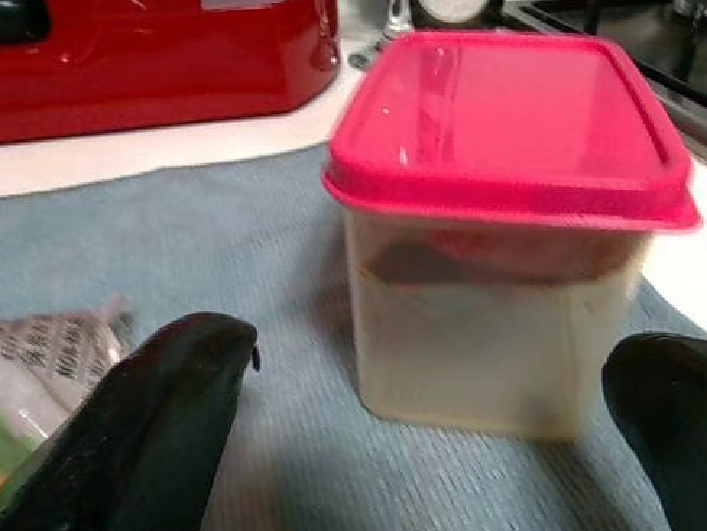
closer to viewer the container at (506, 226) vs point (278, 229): the container at (506, 226)
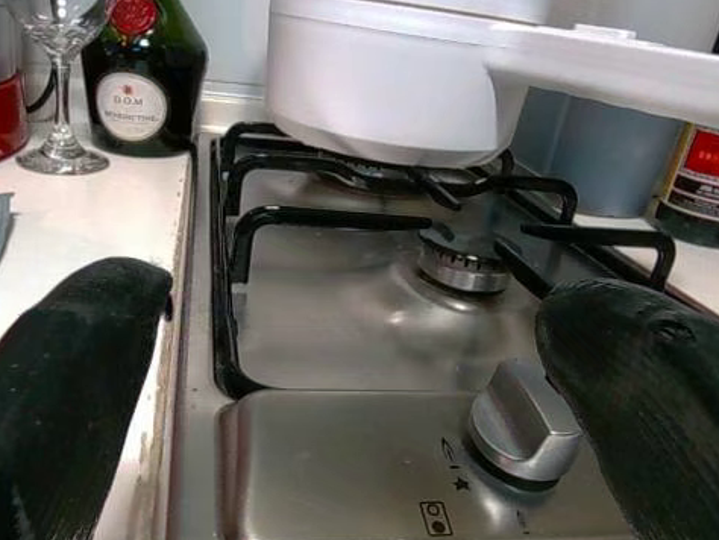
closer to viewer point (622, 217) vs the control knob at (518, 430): the control knob at (518, 430)
